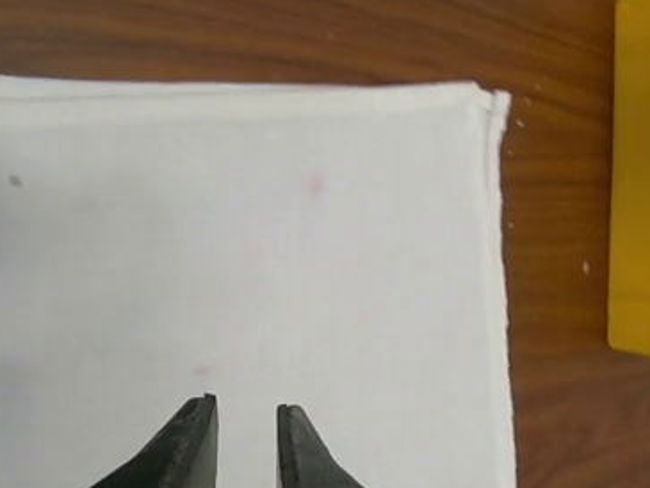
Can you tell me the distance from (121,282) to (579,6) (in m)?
0.323

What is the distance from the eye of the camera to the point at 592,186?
437 mm

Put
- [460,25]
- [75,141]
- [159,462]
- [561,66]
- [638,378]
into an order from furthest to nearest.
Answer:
[638,378]
[561,66]
[460,25]
[75,141]
[159,462]

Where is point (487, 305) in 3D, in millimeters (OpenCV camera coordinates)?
(85, 33, 369)

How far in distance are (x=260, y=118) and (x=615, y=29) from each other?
280mm

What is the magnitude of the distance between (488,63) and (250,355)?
19.9 centimetres

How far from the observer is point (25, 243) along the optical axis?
21.1 centimetres

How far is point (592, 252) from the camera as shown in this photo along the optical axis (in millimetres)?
441

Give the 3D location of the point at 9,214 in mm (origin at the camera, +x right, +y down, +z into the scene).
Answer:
(-96, -9, 207)

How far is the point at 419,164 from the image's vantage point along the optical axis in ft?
1.083

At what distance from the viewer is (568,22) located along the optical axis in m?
0.412

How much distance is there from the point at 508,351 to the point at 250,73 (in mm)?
216

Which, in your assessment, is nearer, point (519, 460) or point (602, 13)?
point (519, 460)

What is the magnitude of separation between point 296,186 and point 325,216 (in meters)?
0.020

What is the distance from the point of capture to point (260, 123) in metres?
0.269

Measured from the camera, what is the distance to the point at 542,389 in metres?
0.411

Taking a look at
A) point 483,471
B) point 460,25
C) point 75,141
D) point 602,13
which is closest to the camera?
point 75,141

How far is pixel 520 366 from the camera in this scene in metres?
0.395

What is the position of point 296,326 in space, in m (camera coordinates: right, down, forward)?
(-0.012, 0.034, 0.284)

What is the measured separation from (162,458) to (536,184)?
33.3 centimetres

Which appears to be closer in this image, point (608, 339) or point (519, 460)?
point (519, 460)

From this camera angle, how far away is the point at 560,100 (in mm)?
410

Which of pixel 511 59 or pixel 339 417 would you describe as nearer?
pixel 339 417
